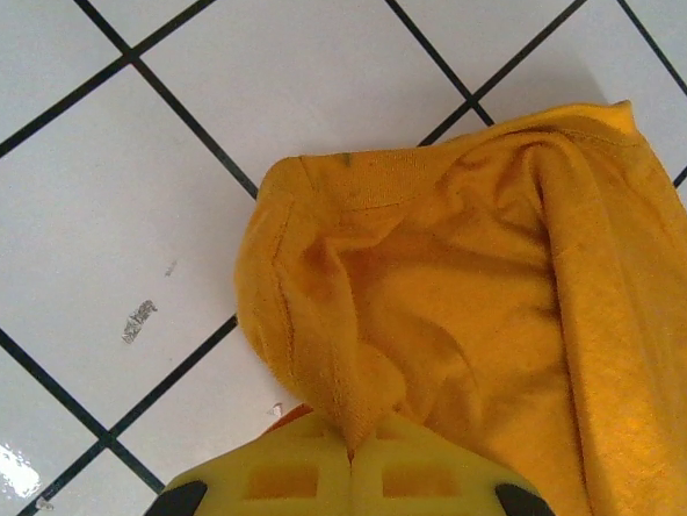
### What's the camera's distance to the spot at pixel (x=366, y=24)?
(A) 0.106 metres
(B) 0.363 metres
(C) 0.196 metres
(C) 0.196 metres

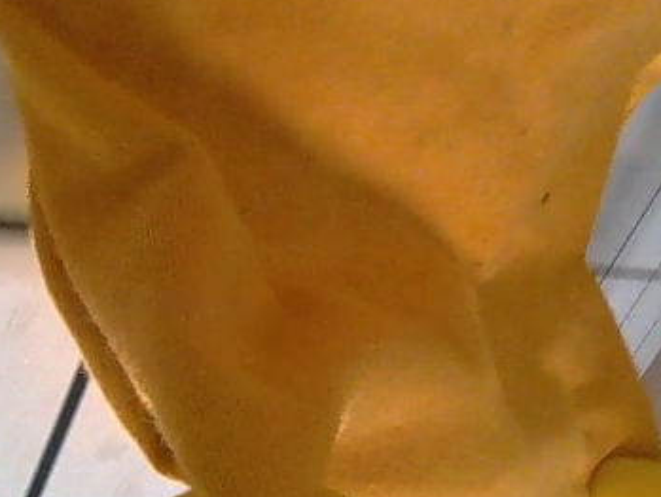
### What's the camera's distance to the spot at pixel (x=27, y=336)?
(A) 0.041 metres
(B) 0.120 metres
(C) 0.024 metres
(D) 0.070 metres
(B) 0.120 metres

